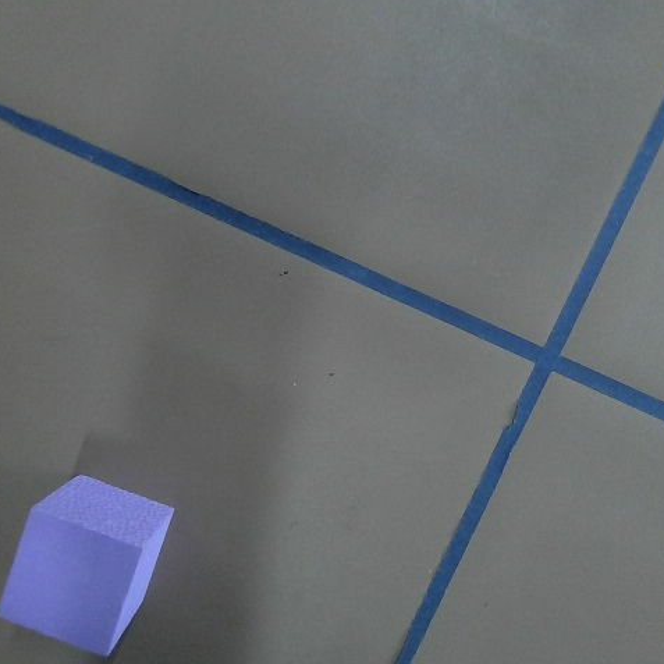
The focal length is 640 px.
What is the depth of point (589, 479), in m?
0.374
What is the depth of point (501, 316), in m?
0.370
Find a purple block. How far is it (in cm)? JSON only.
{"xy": [91, 544], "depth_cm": 31.9}
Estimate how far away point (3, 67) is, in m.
0.369
